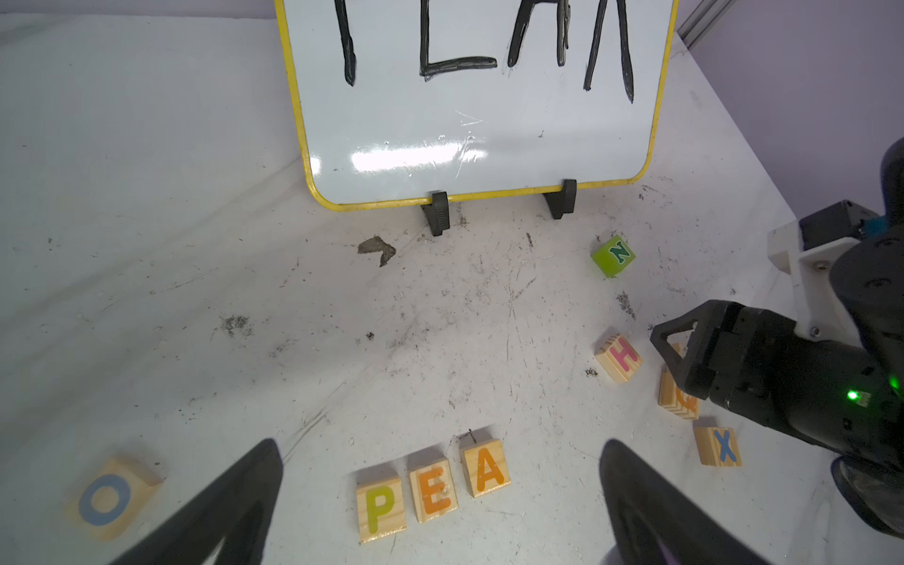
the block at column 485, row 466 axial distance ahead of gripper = 8.8 centimeters.
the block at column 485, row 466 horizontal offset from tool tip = 3.0 centimeters to the right.
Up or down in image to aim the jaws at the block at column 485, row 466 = Down.
